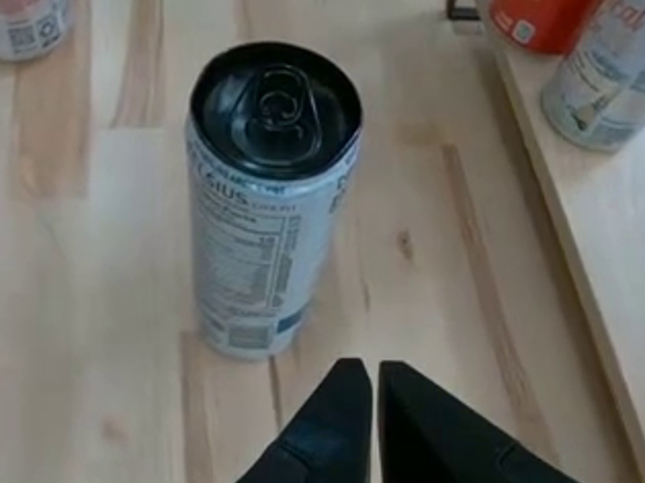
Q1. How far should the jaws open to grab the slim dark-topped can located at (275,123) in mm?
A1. About 52 millimetres.

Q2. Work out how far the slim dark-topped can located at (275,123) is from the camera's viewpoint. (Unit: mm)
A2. Roughly 208 millimetres from the viewpoint.

